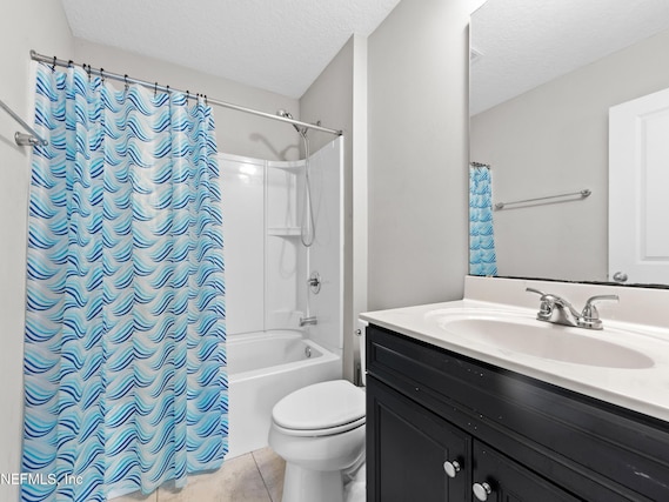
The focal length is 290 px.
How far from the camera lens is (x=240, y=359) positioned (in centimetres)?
213

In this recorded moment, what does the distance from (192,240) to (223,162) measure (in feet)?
3.08

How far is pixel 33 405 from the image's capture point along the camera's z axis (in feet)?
3.66

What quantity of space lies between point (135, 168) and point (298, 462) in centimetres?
144

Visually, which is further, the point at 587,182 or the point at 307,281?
the point at 307,281

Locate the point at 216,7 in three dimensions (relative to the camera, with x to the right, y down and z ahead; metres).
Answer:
(-0.62, -1.28, 1.53)

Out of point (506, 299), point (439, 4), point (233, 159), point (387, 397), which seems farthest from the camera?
point (233, 159)

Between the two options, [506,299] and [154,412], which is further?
[154,412]

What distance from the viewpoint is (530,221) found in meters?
1.04

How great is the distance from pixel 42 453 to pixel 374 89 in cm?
228

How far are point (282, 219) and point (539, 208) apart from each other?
1.82 m

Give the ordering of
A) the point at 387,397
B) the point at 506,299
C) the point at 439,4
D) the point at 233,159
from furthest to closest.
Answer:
the point at 233,159 > the point at 439,4 > the point at 506,299 > the point at 387,397

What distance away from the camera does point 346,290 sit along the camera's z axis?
1.82m

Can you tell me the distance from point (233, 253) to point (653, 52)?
7.33 feet

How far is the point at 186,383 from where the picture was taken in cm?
137

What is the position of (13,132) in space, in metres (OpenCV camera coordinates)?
(-1.09, -0.40, 0.98)

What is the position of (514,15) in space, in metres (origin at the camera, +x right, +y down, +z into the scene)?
(0.65, -0.85, 1.08)

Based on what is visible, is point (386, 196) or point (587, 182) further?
point (386, 196)

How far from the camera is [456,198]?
127 cm

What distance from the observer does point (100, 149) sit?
128cm

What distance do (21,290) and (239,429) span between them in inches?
45.6

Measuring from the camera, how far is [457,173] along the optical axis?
1.27m

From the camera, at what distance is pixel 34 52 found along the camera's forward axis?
1.15m
